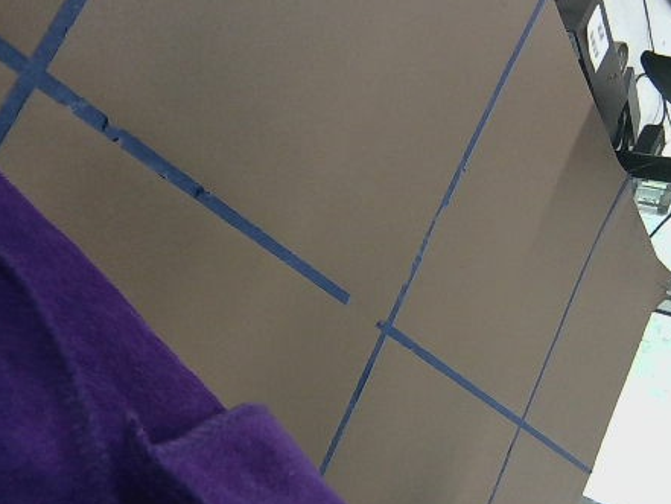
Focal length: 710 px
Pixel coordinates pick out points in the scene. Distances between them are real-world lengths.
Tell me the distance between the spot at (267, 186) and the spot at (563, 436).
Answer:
approximately 32.7 inches
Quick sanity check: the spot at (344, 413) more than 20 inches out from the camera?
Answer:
yep
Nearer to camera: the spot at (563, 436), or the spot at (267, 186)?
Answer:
the spot at (267, 186)
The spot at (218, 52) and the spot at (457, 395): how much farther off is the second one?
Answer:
approximately 14.3 inches
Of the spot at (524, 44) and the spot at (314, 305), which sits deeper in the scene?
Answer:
the spot at (524, 44)
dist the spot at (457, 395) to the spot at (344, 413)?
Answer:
approximately 8.4 inches
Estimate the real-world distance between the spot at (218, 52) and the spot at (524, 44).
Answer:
approximately 16.3 inches
